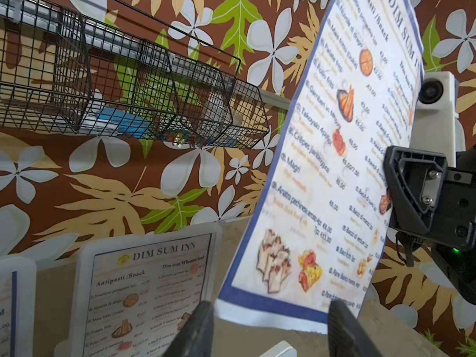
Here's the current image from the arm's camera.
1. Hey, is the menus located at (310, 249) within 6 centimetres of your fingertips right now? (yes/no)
yes
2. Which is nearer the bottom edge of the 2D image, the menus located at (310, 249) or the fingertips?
the fingertips
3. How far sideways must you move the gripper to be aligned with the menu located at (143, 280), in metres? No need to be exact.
left 0.15 metres
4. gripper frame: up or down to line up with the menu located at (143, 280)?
down
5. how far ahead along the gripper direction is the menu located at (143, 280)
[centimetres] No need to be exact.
15 centimetres
